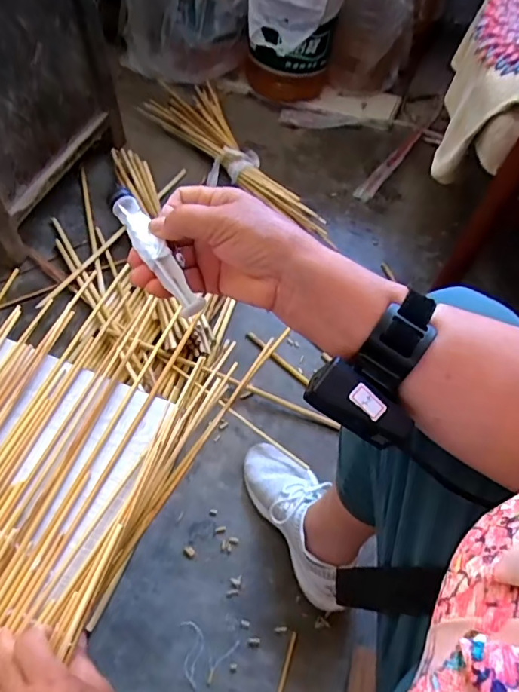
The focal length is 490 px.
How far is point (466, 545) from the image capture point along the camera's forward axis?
24.6 cm

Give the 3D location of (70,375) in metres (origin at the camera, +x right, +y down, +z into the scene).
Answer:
(-0.210, 0.032, 0.544)

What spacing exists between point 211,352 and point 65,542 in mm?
484

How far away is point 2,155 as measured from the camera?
0.860 meters

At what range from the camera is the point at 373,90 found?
4.372 ft

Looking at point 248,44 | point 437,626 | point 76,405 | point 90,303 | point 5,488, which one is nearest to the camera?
point 437,626

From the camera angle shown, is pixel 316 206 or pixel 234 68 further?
pixel 234 68

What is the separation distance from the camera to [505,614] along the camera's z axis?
20.0 centimetres

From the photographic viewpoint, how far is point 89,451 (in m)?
0.497

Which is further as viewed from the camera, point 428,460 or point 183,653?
point 183,653

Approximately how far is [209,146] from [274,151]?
7.86 inches

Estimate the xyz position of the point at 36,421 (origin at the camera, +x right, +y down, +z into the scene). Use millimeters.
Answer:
(-235, 79, 515)

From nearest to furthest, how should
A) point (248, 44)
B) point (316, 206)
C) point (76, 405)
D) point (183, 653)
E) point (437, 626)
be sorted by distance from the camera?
point (437, 626), point (76, 405), point (183, 653), point (316, 206), point (248, 44)

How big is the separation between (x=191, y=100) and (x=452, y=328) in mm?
1165

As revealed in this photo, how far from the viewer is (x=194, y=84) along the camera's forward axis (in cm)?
136.6

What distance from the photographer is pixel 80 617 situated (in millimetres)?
400

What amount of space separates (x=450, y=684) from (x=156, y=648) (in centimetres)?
60.9

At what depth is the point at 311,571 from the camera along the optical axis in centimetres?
65.7

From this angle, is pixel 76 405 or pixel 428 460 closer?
pixel 428 460

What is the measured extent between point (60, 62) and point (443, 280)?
85.8cm

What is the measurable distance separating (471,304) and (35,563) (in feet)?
1.497

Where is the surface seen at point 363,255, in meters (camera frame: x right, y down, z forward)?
(0.227, -0.197, 1.068)

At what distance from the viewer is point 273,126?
130.5 cm
